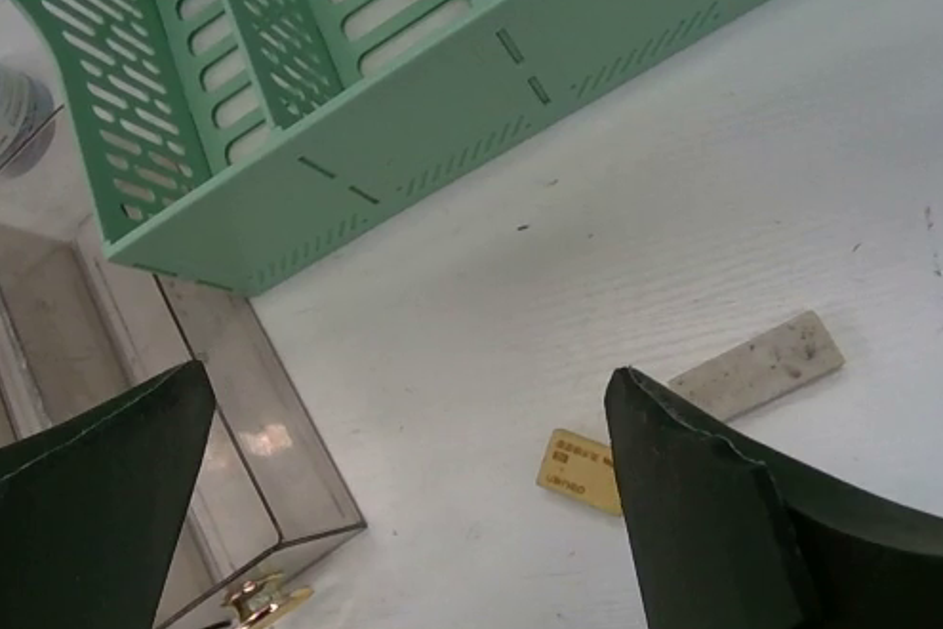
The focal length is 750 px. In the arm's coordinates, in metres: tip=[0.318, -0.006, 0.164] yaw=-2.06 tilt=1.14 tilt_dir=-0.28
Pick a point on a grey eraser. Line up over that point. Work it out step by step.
Grey eraser: pixel (757, 365)
Going straight down, the gripper lands at: (578, 423)
Error right in the image ≈ 0.064 m
Error up in the image ≈ 0.020 m
Image right, in the arm's axes = (cos(yaw), sin(yaw)) = (cos(-2.06), sin(-2.06)) = (-0.470, -0.883)
Image up, in the arm's axes = (-sin(yaw), cos(yaw)) = (0.883, -0.470)
Move = error right * image right + error up * image up = 0.064 * (-0.470, -0.883) + 0.020 * (0.883, -0.470) = (-0.012, -0.066) m
New position = tip + move = (0.318, -0.006) + (-0.012, -0.066) = (0.306, -0.072) m
Distance to move = sqrt((-0.012)^2 + (-0.066)^2) = 0.067 m
Already lined up (within 0.02 m)? 0.067 >= 0.02, so no
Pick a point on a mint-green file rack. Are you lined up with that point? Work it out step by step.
Mint-green file rack: pixel (456, 42)
Going straight down, the gripper lands at: (578, 423)
Error right in the image ≈ -0.015 m
Error up in the image ≈ 0.114 m
Image right, in the arm's axes = (cos(yaw), sin(yaw)) = (cos(-2.06), sin(-2.06)) = (-0.470, -0.883)
Image up, in the arm's axes = (-sin(yaw), cos(yaw)) = (0.883, -0.470)
Move = error right * image right + error up * image up = -0.015 * (-0.470, -0.883) + 0.114 * (0.883, -0.470) = (0.108, -0.040) m
New position = tip + move = (0.318, -0.006) + (0.108, -0.040) = (0.426, -0.046) m
Distance to move = sqrt(0.108^2 + (-0.040)^2) = 0.115 m
Lined up (within 0.02 m)? 0.115 >= 0.02, so no
